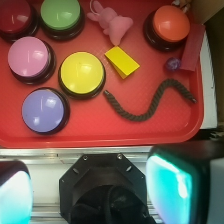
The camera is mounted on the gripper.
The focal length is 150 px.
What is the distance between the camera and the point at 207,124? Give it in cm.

Approx. 32.1 cm

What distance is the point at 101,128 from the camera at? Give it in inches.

Approx. 11.4 in

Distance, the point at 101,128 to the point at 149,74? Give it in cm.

Approx. 13.6 cm

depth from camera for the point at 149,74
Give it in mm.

Approx. 302 mm

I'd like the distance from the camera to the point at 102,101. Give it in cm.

Approx. 28.9 cm

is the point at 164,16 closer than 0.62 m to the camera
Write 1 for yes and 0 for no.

1

